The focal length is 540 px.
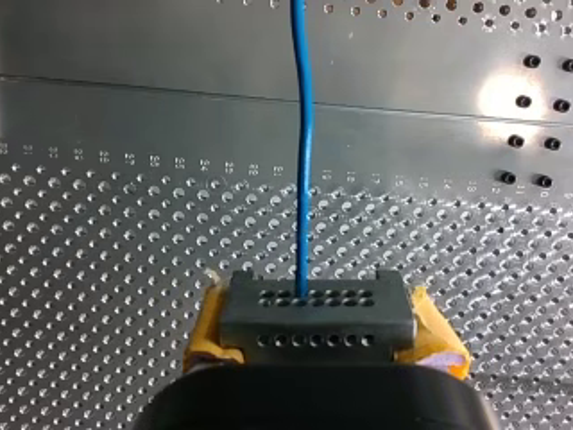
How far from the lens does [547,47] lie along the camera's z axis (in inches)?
16.02

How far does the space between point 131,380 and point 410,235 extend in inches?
11.34

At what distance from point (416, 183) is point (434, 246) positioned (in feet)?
0.189

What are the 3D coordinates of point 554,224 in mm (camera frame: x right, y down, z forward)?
(224, 8, 445)

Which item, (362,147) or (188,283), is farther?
(188,283)

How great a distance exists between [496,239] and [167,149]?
28.3 cm

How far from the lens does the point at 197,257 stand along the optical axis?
0.463 meters

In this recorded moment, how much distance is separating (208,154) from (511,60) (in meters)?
0.246

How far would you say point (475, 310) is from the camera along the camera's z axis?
0.470 meters

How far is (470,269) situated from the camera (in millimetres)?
459

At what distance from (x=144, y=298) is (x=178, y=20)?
9.10 inches

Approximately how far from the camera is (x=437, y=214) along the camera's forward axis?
0.448 metres

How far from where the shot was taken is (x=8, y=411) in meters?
0.513

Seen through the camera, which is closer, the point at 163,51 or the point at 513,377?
the point at 163,51

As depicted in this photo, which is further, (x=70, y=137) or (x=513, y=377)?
(x=513, y=377)

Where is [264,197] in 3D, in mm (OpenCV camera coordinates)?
(-18, -14, 447)

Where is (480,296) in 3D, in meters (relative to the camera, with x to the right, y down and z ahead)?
(0.170, 0.071, 0.465)

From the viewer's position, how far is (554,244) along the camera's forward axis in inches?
17.79

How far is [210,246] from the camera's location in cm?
46.0

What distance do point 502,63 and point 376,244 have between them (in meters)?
0.172

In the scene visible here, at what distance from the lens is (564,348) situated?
47.7cm
